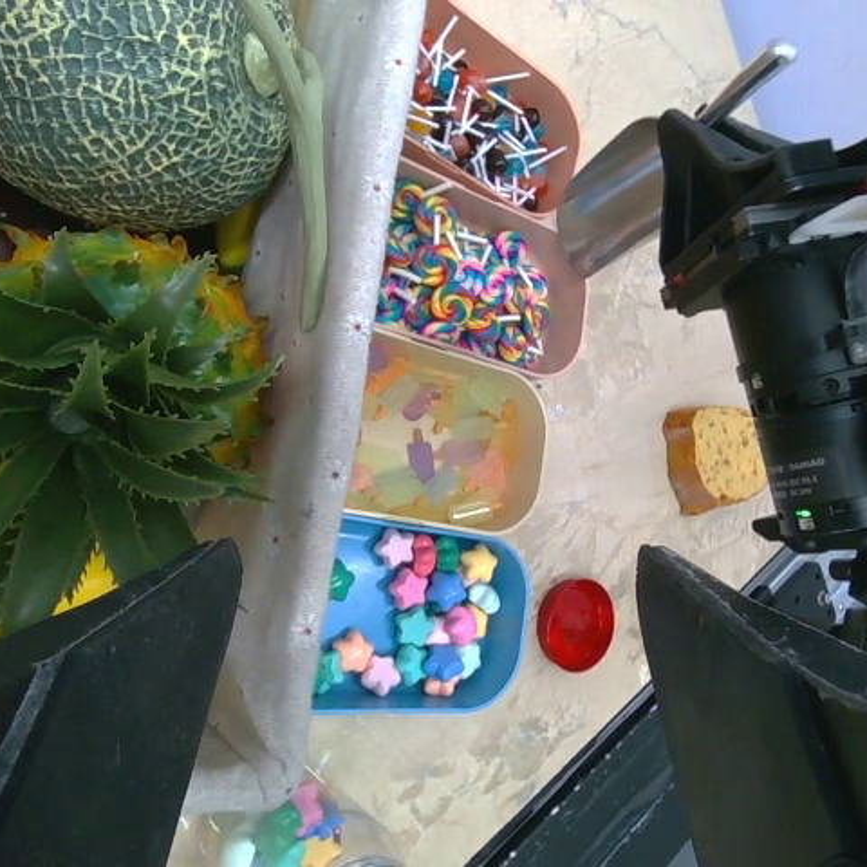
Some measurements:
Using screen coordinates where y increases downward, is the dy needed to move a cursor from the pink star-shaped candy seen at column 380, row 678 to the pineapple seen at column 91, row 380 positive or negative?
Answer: negative
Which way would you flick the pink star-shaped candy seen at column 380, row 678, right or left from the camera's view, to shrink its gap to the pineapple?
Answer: left
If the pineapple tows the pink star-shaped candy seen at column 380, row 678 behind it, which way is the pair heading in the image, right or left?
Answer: left
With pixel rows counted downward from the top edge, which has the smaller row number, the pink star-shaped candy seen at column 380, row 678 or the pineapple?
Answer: the pineapple
